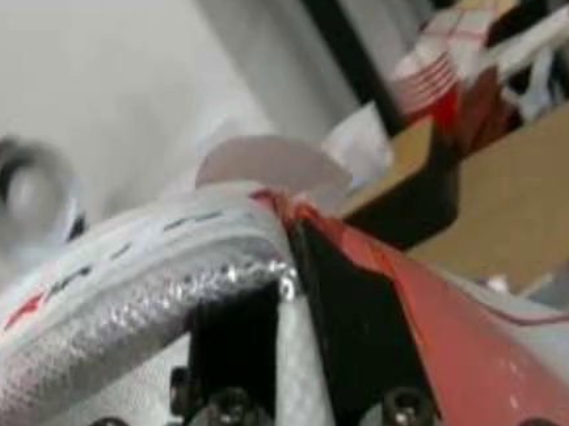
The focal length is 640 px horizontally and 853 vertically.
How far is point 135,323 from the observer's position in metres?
0.120

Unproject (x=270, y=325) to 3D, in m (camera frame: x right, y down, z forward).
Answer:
(-0.003, 0.016, 0.120)

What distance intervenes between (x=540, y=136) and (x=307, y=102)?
35.4 cm

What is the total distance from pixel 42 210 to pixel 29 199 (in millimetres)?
18

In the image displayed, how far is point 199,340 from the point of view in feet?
0.377

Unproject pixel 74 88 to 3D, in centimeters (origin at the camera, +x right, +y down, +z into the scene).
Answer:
(-34.0, -15.0, 100.3)

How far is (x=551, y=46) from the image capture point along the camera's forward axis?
120.9cm

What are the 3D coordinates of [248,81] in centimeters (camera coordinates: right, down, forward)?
(-5.4, -14.2, 92.7)

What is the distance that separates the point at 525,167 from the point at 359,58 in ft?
0.970

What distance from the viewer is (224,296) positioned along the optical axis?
121 mm

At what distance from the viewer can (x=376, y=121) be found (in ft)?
2.719

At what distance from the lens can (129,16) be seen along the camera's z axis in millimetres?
912

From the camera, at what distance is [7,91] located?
1047 millimetres

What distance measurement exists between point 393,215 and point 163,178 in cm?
39.4

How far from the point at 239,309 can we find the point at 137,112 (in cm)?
90.7

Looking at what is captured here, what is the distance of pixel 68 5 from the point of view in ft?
3.068

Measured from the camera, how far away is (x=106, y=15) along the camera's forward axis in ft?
3.030
